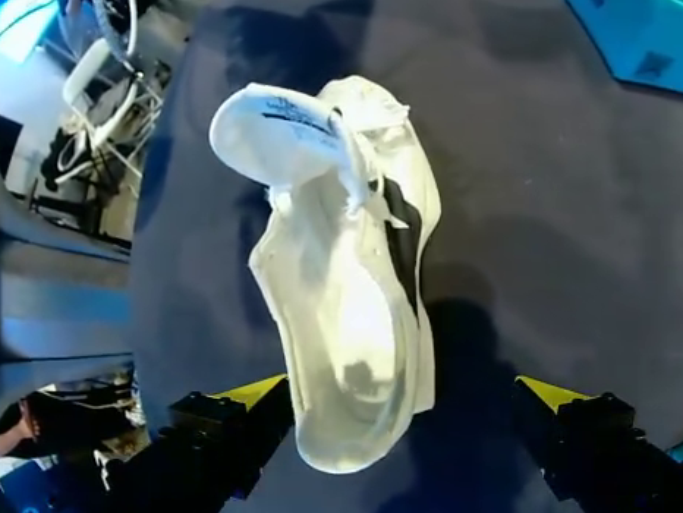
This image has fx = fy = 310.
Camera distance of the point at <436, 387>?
around 22.1 cm
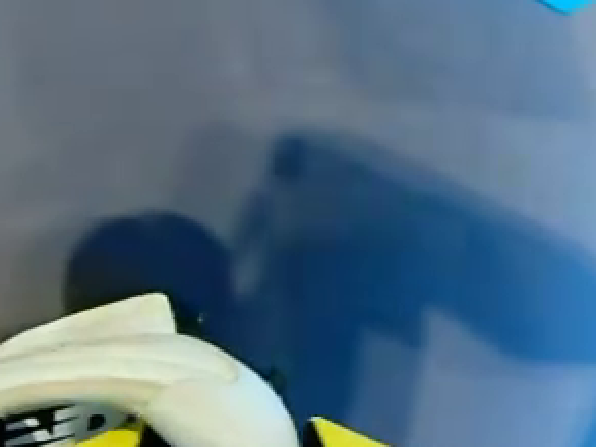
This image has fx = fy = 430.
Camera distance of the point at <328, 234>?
around 20.9 cm
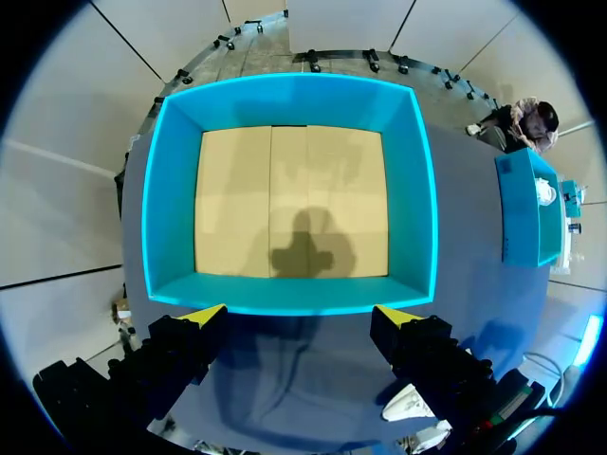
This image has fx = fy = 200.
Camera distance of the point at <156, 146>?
around 20.6 cm
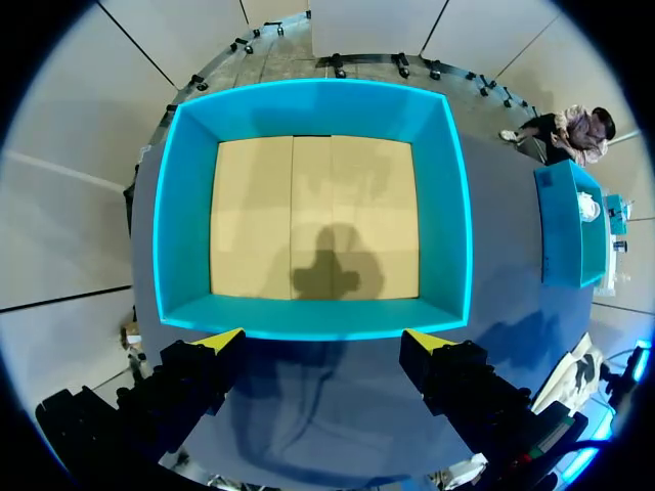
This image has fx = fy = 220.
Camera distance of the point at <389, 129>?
around 30.4 cm
